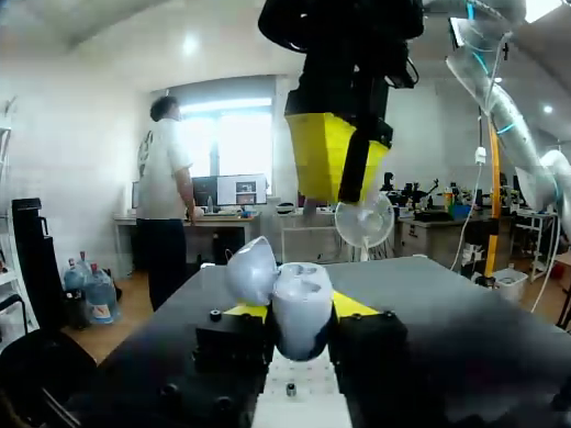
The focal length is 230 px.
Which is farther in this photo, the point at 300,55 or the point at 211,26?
the point at 300,55

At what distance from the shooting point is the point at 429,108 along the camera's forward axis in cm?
251.2

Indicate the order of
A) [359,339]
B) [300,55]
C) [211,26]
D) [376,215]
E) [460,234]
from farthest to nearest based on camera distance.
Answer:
[300,55]
[211,26]
[460,234]
[376,215]
[359,339]

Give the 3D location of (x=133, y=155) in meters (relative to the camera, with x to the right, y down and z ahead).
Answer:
(-2.053, -0.759, 2.542)

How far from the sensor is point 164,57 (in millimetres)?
1903

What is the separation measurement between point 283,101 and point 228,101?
2.458 ft

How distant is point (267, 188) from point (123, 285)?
80.32 inches

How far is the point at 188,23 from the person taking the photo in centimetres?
145.1

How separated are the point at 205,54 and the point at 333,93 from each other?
2.76 m

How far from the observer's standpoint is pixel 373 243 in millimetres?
1173

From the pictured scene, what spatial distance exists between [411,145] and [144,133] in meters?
3.68

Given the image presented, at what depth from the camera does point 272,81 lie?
8.749ft

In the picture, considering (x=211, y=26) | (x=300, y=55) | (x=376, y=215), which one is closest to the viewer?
(x=376, y=215)

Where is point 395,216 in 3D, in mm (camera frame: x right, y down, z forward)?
(890, 27, 1722)

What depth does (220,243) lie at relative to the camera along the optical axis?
2.23 m

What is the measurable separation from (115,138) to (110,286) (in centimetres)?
182.4

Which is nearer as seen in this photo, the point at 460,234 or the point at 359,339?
the point at 359,339

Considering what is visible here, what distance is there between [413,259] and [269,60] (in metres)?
2.63

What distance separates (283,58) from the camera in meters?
2.26

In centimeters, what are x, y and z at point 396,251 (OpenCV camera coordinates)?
(93.7, 32.8, 177.9)

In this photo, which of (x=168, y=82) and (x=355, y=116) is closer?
(x=355, y=116)

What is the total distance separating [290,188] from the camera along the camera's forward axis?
9.296 ft

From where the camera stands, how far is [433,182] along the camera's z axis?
2621mm
